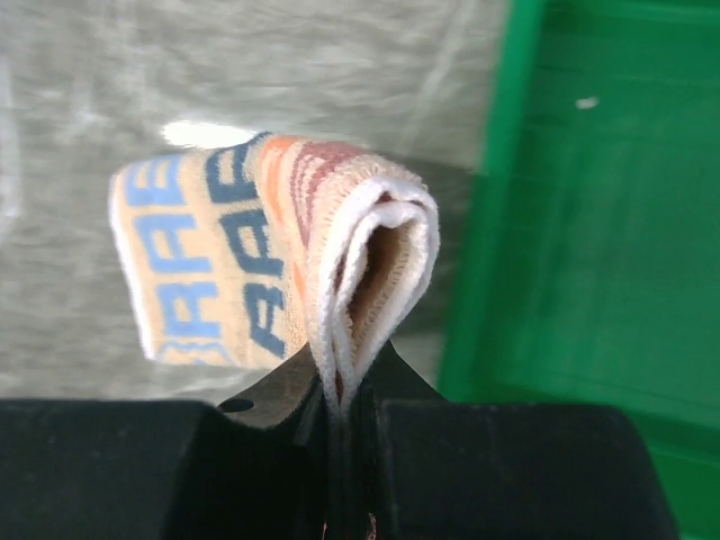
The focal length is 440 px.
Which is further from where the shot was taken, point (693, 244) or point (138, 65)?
point (138, 65)

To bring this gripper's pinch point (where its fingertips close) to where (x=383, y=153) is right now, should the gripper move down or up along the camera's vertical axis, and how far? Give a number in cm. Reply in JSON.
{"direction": "up", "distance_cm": 8.0}

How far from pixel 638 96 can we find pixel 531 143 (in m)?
0.05

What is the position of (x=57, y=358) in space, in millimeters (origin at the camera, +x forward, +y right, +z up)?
(313, -223, -65)

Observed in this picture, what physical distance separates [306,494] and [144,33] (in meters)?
0.28

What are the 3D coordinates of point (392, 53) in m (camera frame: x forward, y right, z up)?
(0.227, 0.012, 0.111)

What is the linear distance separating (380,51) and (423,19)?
2.6 centimetres

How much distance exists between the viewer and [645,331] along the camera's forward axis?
22.8 centimetres

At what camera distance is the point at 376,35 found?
227mm

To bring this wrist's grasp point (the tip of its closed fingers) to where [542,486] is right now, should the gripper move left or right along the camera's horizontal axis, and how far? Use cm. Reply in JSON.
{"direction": "right", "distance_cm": 1.7}

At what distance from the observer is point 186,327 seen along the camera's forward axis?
0.862ft

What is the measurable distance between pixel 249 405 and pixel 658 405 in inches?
9.53

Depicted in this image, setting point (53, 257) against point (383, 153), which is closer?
point (383, 153)

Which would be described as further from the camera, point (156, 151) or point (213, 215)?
point (156, 151)

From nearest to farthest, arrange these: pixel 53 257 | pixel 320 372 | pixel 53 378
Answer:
pixel 320 372, pixel 53 257, pixel 53 378

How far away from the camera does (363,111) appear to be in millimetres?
236

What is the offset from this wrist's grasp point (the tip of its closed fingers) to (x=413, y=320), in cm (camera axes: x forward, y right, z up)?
(10.5, 3.1, -1.1)

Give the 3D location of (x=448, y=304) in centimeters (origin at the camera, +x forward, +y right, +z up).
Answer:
(24.9, 4.5, -2.0)

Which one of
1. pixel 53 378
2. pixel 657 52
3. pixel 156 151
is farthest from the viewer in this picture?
pixel 53 378

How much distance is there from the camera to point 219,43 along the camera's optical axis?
244mm

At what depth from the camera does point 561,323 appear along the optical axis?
0.775 feet

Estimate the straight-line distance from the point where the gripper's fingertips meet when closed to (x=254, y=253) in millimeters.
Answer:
102

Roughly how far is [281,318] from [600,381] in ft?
0.57

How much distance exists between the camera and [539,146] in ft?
0.73

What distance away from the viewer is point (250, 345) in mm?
254

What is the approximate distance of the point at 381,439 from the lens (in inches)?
1.30

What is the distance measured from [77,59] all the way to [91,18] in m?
0.03
